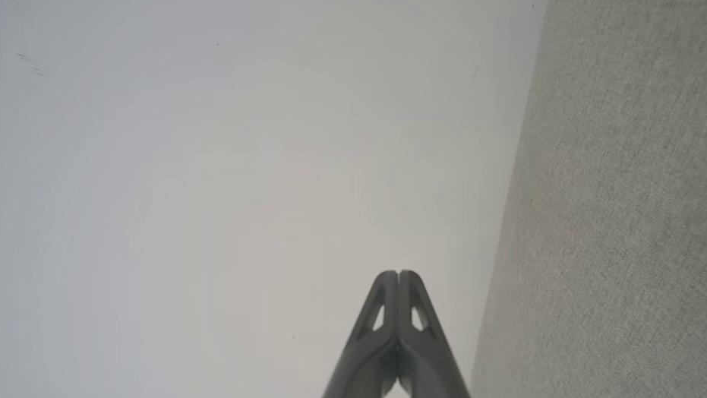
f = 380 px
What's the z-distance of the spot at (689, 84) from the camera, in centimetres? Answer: approximately 13.8 centimetres
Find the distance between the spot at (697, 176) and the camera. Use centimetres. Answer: approximately 13.3 centimetres
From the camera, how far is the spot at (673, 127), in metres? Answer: approximately 0.146 metres
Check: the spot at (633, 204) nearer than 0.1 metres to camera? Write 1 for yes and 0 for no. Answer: 0
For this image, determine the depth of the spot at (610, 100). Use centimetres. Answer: approximately 19.3 centimetres
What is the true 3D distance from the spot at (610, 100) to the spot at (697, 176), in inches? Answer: approximately 2.9 inches
